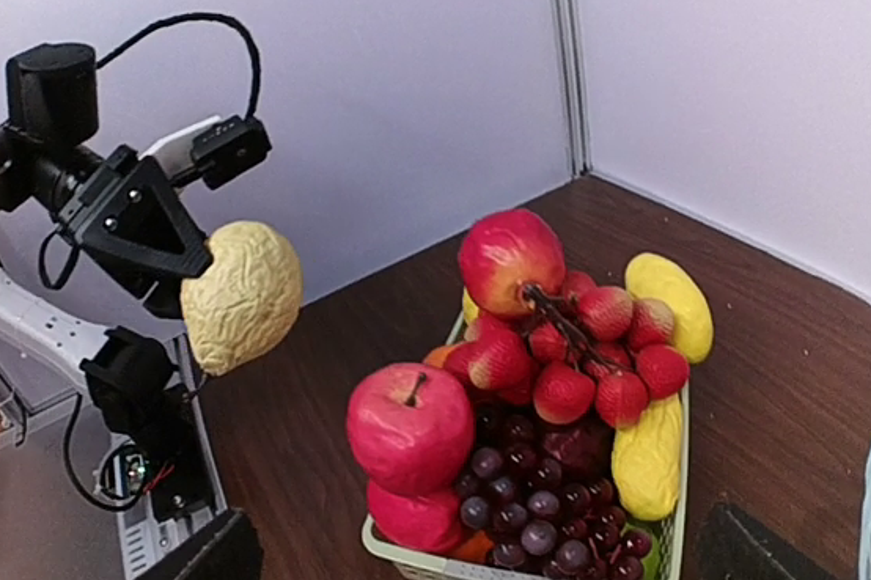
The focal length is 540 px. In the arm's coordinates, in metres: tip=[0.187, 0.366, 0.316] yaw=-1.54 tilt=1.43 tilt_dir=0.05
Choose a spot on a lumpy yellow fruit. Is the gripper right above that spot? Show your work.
Lumpy yellow fruit: pixel (241, 294)
Where the gripper would land: below the image
Gap right in the image ≈ -0.126 m
Gap up in the image ≈ 0.157 m
Image right, in the arm's axes = (cos(yaw), sin(yaw)) = (cos(-1.54), sin(-1.54)) = (0.031, -1.000)
Image up, in the arm's axes = (-sin(yaw), cos(yaw)) = (1.000, 0.031)
Move = gap right · image right + gap up · image up = -0.126 · (0.031, -1.000) + 0.157 · (1.000, 0.031) = (0.153, 0.131) m
Target = tip + move = (0.187, 0.366) + (0.153, 0.131) = (0.340, 0.497) m
Length of the move = √(0.153² + 0.131²) = 0.201 m
Lined up (within 0.02 m)? 0.201 ≥ 0.02, so no
